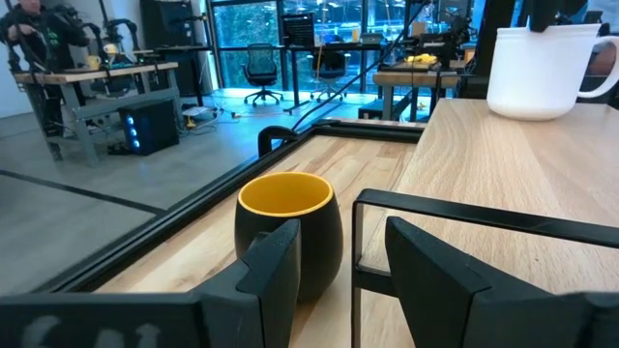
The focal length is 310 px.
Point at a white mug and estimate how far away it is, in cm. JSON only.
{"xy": [540, 61], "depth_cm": 30.1}
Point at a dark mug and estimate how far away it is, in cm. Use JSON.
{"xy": [282, 196], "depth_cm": 32.4}
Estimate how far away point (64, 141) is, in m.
3.103
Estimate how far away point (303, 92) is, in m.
5.101
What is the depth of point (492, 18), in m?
0.540
